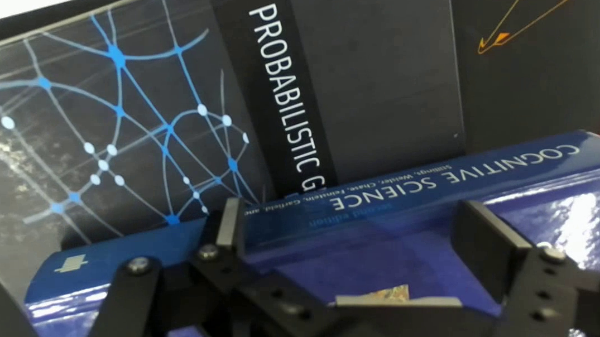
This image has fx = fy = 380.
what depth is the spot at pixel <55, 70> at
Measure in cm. Its depth is about 14.4 centimetres.
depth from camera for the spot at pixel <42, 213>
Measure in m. I'd say 0.165 metres.
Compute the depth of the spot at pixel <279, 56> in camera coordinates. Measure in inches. The depth is 6.3 inches.
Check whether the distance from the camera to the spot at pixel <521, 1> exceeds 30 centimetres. no
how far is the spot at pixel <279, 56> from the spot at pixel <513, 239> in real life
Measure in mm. About 107 millimetres apart.
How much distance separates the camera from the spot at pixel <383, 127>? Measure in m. Maybe 0.181 metres.
